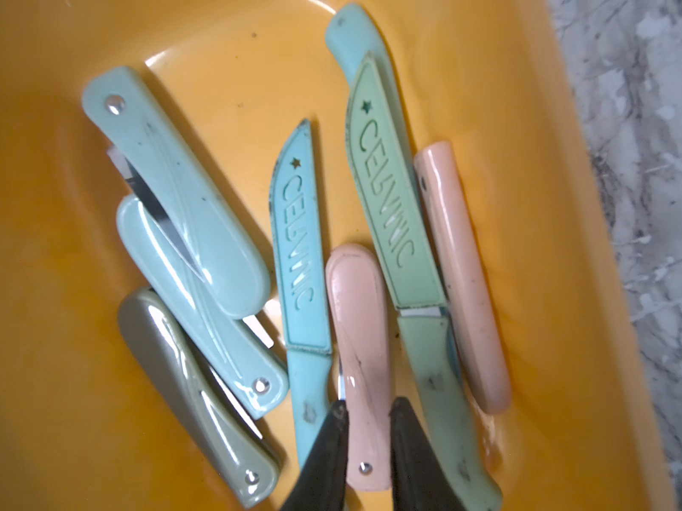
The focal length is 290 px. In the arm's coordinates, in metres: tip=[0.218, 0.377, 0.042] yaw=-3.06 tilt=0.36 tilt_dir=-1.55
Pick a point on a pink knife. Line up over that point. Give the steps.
Pink knife: at (356, 290)
Where the gripper would land: (363, 396)
Offset right in the image: about -0.003 m
Offset up in the image: about 0.037 m
Image right, in the arm's axes = (cos(yaw), sin(yaw)) = (cos(-3.06), sin(-3.06)) = (-0.997, -0.082)
Image up, in the arm's axes = (-sin(yaw), cos(yaw)) = (0.082, -0.997)
Move = offset right * image right + offset up * image up = -0.003 * (-0.997, -0.082) + 0.037 * (0.082, -0.997) = (0.006, -0.037) m
Target = tip + move = (0.218, 0.377) + (0.006, -0.037) = (0.224, 0.340) m
Length of the move = sqrt(0.006^2 + (-0.037)^2) = 0.037 m
Already lined up (within 0.02 m)? 0.037 >= 0.02, so no
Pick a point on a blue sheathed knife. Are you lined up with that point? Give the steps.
Blue sheathed knife: at (293, 196)
Where the gripper would land: (363, 396)
Offset right in the image: about -0.027 m
Offset up in the image: about 0.069 m
Image right, in the arm's axes = (cos(yaw), sin(yaw)) = (cos(-3.06), sin(-3.06)) = (-0.997, -0.082)
Image up, in the arm's axes = (-sin(yaw), cos(yaw)) = (0.082, -0.997)
Move = offset right * image right + offset up * image up = -0.027 * (-0.997, -0.082) + 0.069 * (0.082, -0.997) = (0.033, -0.067) m
Target = tip + move = (0.218, 0.377) + (0.033, -0.067) = (0.251, 0.310) m
Length of the move = sqrt(0.033^2 + (-0.067)^2) = 0.075 m
Lined up (within 0.02 m)? 0.075 >= 0.02, so no
